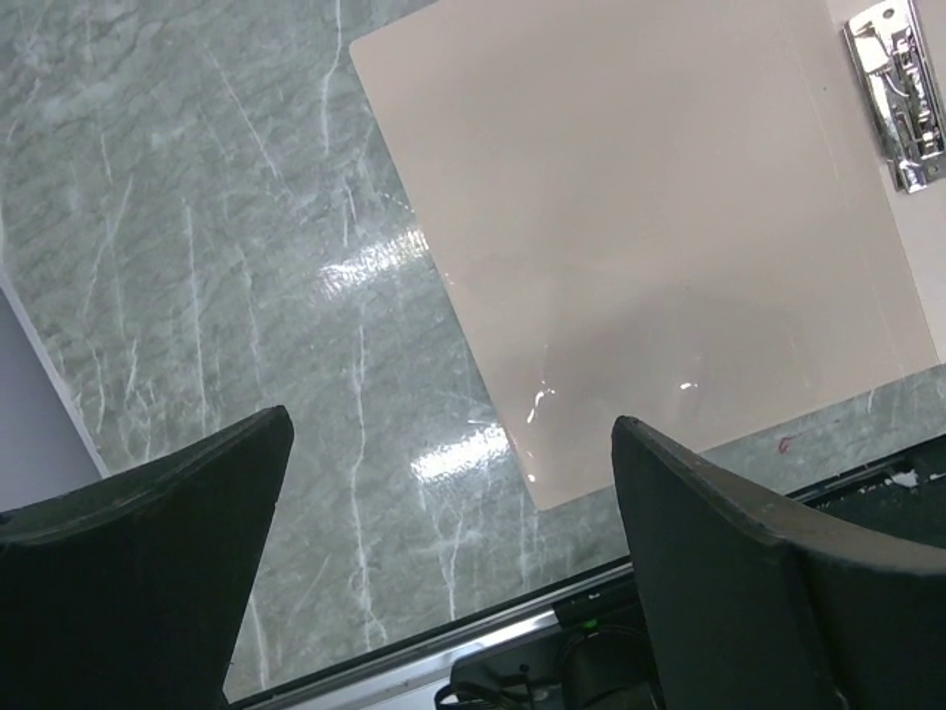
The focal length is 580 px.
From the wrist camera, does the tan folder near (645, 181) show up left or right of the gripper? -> right
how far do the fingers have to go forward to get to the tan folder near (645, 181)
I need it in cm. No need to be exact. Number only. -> 22
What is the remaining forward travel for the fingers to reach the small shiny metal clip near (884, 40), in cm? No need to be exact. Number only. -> 26
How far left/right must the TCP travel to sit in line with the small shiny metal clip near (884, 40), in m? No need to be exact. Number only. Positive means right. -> 0.23
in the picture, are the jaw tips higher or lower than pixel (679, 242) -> lower
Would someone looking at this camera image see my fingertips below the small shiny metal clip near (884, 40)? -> yes
